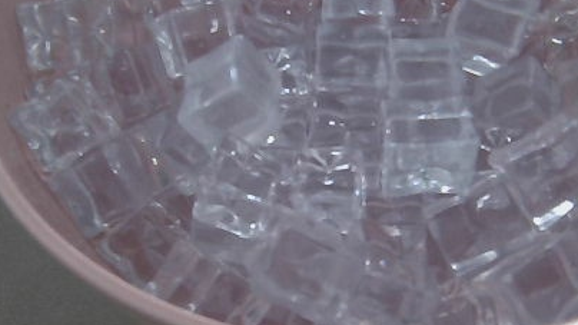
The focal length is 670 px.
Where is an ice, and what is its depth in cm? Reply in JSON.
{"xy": [231, 93], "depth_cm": 17.2}
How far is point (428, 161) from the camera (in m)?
0.182
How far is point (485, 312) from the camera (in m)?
0.168
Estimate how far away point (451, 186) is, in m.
0.180
